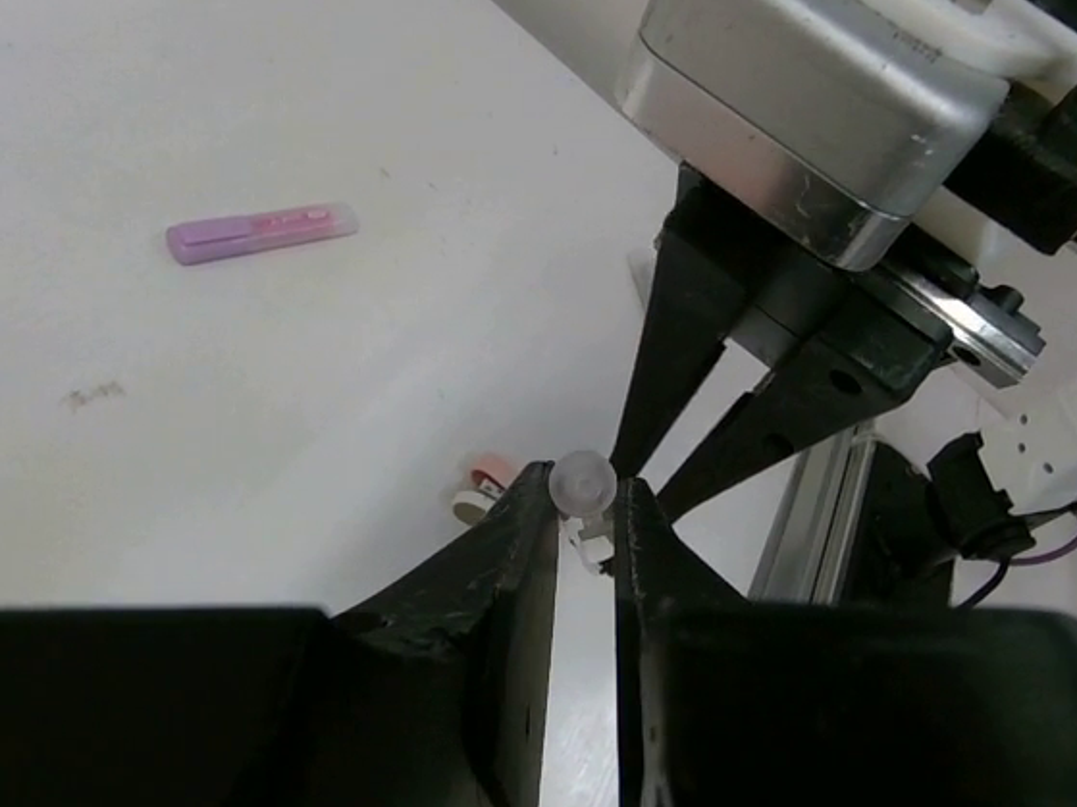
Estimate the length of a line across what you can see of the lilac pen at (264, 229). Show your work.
Real span ≈ 12.1 cm
Endpoints: (168, 247), (354, 213)
Span in the image = √((354 - 168)² + (247 - 213)²) = 189 px
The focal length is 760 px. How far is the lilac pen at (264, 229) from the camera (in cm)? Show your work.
Distance = focal length × real span / span in the image = 760 × 12.1 / 189 = 48.7 cm
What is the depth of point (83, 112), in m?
0.456
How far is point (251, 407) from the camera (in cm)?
42.1
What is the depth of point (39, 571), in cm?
33.4
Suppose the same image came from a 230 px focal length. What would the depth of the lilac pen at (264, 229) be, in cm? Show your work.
Distance = focal length × real span / span in the image = 230 × 12.1 / 189 = 14.7 cm
